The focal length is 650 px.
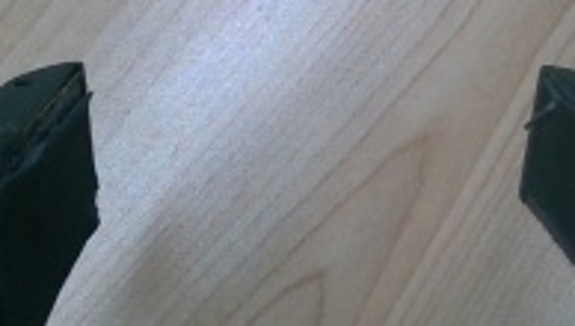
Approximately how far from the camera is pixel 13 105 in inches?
3.43

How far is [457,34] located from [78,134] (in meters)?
0.101

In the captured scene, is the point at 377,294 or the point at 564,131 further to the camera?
the point at 377,294

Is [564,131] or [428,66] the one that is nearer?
[564,131]

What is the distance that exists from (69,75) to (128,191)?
0.049 metres

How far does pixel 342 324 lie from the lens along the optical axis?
14.0 centimetres

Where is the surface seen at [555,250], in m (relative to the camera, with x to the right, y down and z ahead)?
(0.060, 0.019, 0.148)

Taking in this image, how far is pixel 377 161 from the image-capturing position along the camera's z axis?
149 mm

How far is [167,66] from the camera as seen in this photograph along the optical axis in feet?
0.494

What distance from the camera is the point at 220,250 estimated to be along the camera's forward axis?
5.56 inches

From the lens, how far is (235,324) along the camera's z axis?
13.8cm

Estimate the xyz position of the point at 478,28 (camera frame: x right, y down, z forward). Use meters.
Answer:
(0.048, -0.034, 0.160)

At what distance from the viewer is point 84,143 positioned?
99mm

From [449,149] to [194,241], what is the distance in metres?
0.062

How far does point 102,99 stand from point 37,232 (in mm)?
68

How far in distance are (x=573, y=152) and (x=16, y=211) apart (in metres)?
0.076

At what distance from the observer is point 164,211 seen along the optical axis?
14.2cm

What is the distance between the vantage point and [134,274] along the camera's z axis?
13.8cm

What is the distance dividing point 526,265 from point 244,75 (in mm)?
77

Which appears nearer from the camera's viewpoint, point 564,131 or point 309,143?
point 564,131

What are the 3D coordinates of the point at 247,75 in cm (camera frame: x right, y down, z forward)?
(-1.0, -2.1, 15.2)
